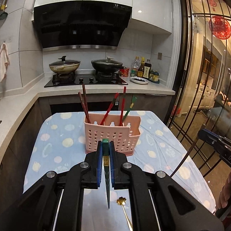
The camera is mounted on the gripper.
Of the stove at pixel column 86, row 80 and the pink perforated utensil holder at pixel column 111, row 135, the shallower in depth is the pink perforated utensil holder.
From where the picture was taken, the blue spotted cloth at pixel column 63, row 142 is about 41cm away.
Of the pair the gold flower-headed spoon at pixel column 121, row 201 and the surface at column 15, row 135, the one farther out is the surface at column 15, row 135.
